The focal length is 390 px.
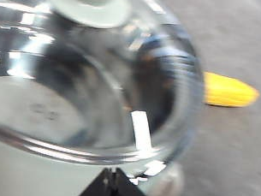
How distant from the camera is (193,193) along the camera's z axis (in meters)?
0.43

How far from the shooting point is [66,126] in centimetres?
38.0

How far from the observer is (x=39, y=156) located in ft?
0.68

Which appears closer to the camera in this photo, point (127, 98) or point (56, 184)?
point (56, 184)

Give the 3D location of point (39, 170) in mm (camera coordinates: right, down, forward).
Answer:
(-51, 41, 215)

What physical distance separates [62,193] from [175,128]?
0.306 ft

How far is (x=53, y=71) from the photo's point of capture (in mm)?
398

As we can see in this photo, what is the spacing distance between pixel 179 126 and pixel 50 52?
0.17 meters

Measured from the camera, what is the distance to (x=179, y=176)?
295 mm

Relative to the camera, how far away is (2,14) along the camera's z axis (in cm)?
34.7

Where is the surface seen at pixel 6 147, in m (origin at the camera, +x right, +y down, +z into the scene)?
(-0.066, 0.026, 0.204)

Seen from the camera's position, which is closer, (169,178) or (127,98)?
(169,178)

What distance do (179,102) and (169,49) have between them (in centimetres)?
6.6

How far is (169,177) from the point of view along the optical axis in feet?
0.94

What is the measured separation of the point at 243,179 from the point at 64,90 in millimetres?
245

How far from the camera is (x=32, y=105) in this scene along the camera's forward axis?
377mm

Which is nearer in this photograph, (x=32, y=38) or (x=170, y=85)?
(x=170, y=85)
